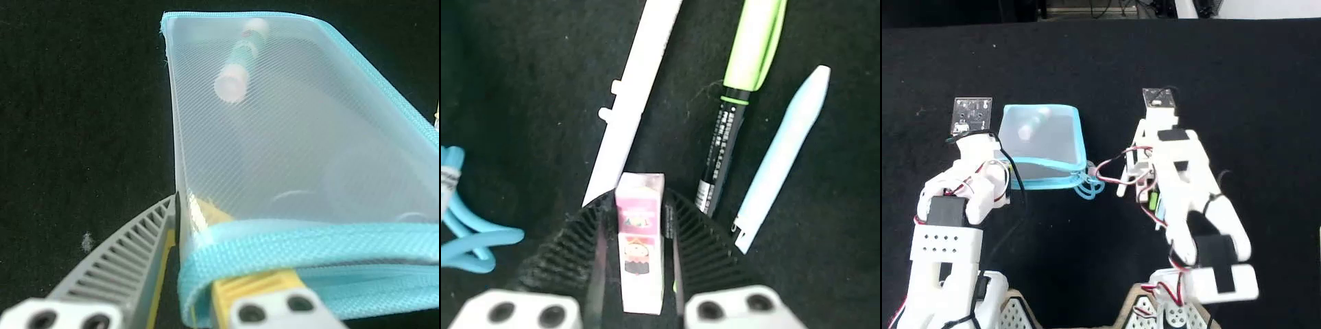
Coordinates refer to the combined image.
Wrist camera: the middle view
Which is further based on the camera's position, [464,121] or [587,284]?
[464,121]

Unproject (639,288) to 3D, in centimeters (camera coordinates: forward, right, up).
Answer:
(13.8, -0.8, -5.6)

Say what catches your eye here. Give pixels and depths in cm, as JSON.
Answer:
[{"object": "pink eraser", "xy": [640, 253], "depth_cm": 13.0}, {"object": "green marker", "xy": [746, 82], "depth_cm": 12.1}, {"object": "pale blue pen", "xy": [784, 155], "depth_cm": 13.1}, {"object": "white pen", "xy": [636, 89], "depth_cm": 12.5}]

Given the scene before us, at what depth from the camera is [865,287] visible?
15.9cm

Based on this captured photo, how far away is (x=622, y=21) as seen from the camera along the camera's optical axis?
0.127 meters

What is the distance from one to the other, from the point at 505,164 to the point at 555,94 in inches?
1.71

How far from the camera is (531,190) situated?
152 millimetres

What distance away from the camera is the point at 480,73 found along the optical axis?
0.448 feet

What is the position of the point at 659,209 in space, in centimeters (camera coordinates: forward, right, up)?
(12.3, 0.1, -1.9)

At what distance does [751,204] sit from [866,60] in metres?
0.075

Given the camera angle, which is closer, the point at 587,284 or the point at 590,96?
the point at 587,284

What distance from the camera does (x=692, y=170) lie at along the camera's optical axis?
0.145 m

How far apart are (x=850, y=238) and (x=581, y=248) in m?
0.129

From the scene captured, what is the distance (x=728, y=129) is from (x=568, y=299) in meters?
0.086

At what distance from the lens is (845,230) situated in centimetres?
15.0

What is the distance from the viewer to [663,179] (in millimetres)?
133

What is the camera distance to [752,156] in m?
0.141

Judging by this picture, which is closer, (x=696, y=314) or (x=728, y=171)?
(x=696, y=314)
